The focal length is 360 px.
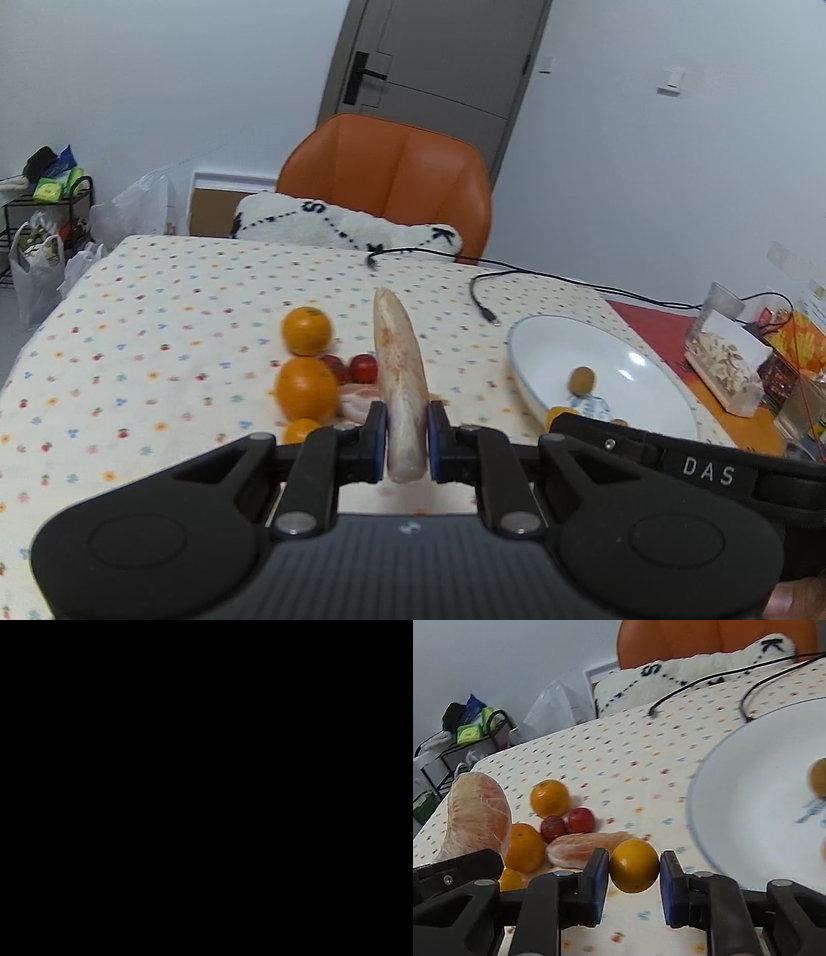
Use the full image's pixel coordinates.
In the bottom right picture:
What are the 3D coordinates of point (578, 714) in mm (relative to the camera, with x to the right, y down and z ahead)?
(-183, -326, 1608)

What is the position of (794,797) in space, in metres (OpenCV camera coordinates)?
(0.122, 0.008, 0.235)

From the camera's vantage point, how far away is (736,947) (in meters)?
0.06

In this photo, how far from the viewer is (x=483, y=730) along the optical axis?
5.756 feet

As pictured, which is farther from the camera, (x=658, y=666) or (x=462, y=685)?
(x=462, y=685)

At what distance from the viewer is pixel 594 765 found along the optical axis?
0.40 m

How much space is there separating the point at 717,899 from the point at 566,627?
1712mm

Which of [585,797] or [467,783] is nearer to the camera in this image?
[467,783]

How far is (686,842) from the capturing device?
0.827 ft

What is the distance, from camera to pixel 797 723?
0.866 feet

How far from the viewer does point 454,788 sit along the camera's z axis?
0.21 meters

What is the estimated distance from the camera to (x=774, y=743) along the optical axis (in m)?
0.27

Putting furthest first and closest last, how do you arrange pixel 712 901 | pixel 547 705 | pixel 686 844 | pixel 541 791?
pixel 547 705 → pixel 541 791 → pixel 686 844 → pixel 712 901

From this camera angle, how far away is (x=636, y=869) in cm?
12.9

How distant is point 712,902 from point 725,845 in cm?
12.7

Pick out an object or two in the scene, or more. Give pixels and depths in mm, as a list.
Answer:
- white plate (772, 751): 264 mm

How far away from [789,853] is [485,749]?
181.7cm

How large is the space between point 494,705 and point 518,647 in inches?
14.38
